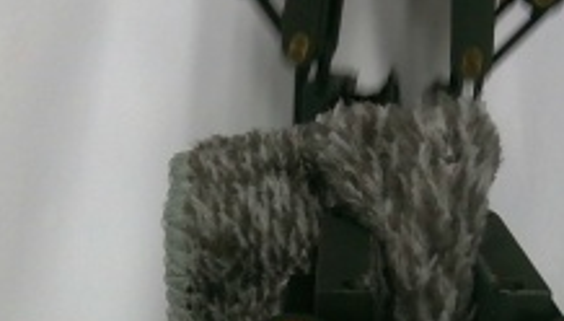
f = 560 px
What's the camera's distance to pixel <239, 27>? Roughly is fine. -> 9 inches
Of pixel <448, 247> and pixel <510, 146>, which one is farther from the camera? -> pixel <510, 146>
What's the camera depth reading for pixel <521, 208>? Roughly is fine. -> 7 inches
Compare pixel <459, 239> with pixel <153, 260>: which one is closer to the camera? -> pixel <459, 239>
Find the real distance, not the image one, between pixel <262, 78> and pixel <459, 239>. Roughly is fine. -> 6 inches
Tell me the distance between the camera and pixel <262, 78>. Roughly is fine. -> 9 inches
